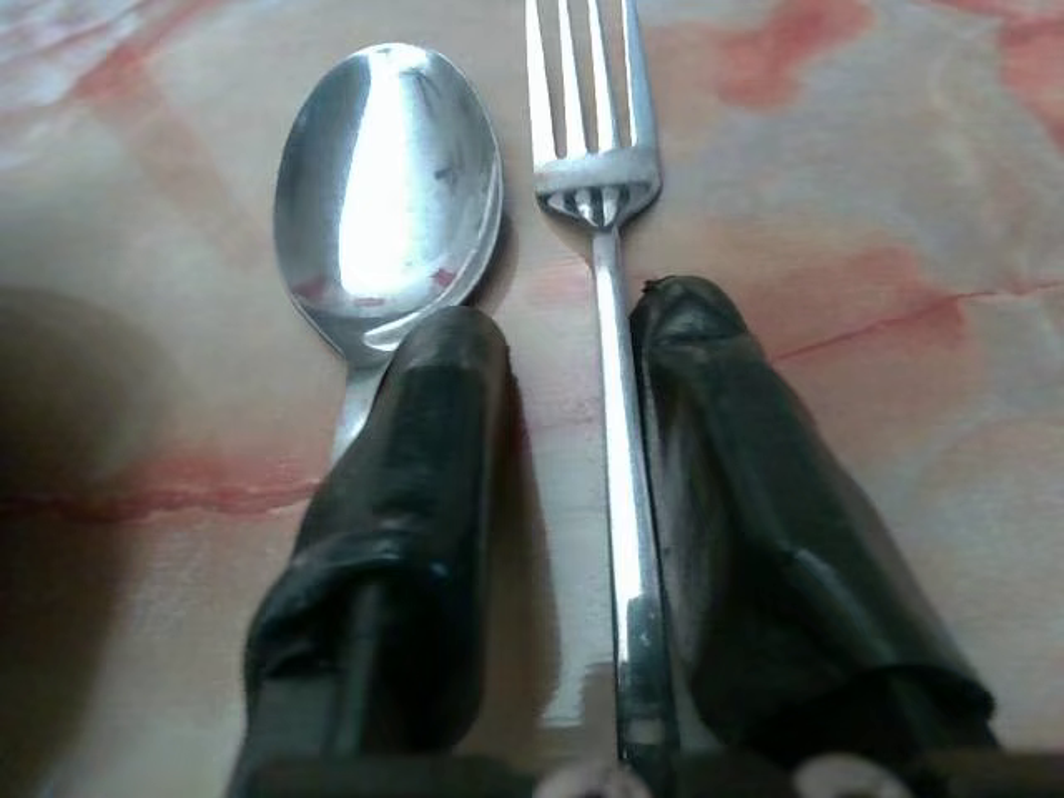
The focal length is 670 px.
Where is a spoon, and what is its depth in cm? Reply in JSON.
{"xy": [391, 185], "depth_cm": 11.1}
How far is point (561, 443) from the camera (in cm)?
9.7
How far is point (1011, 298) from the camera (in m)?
0.10
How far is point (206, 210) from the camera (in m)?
0.14
